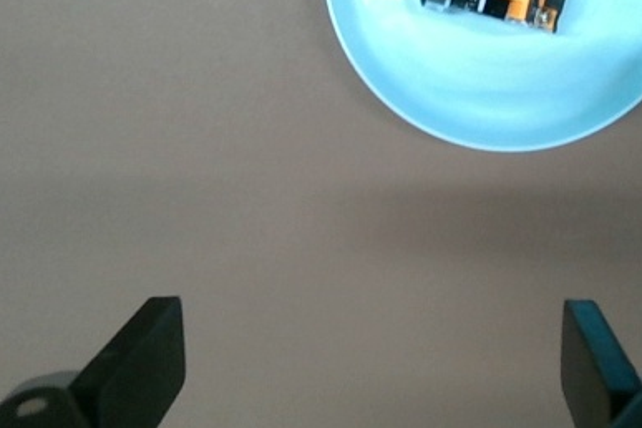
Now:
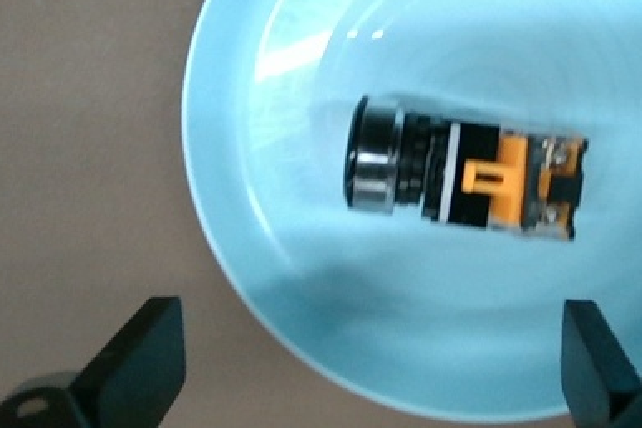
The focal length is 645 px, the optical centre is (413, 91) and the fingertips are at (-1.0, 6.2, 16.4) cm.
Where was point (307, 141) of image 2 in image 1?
out of view
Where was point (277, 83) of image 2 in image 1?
out of view
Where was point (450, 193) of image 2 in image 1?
out of view
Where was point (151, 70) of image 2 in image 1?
out of view
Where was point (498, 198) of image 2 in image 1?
[514, 1]
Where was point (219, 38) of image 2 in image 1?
out of view
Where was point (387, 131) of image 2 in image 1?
out of view
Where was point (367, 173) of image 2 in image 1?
out of view
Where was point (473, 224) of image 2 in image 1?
[497, 16]
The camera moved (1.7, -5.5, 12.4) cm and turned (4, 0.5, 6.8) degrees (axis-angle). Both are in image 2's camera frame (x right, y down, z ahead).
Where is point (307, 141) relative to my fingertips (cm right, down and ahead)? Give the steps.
Same point in image 1: out of view, so can't triangulate
Depth by eye ≈ 21.1 cm
Right of the camera = (x - centre x) * depth / focal length = (307 - 413) * 21.1 / 645 = -3.5 cm
Down from the camera = (y - centre y) * depth / focal length = (141 - 91) * 21.1 / 645 = 1.6 cm
From the fingertips = (right, down, depth) - fingertips = (-3.5, 1.6, 21.1) - (-1.0, 6.2, 16.4) = (-2.5, -4.6, 4.7) cm
Between the fingers? no
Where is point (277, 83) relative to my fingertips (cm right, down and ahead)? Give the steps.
Same point in image 1: out of view, so can't triangulate
Depth by eye ≈ 20.8 cm
Right of the camera = (x - centre x) * depth / focal length = (277 - 413) * 20.8 / 645 = -4.4 cm
Down from the camera = (y - centre y) * depth / focal length = (83 - 91) * 20.8 / 645 = -0.3 cm
From the fingertips = (right, down, depth) - fingertips = (-4.4, -0.3, 20.8) - (-1.0, 6.2, 16.4) = (-3.4, -6.5, 4.4) cm
Between the fingers? no
